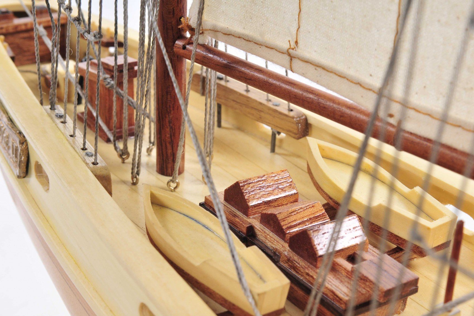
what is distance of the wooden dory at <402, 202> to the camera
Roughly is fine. 0.38 metres.
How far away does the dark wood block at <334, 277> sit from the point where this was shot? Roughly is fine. 0.32 metres.
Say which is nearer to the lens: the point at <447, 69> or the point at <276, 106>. The point at <447, 69>.
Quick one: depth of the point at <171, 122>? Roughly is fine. 0.41 metres.
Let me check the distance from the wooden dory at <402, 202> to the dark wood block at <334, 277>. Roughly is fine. 0.07 metres.
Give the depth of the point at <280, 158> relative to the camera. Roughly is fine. 0.46 metres.
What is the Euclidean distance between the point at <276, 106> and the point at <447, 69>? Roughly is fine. 0.17 metres.
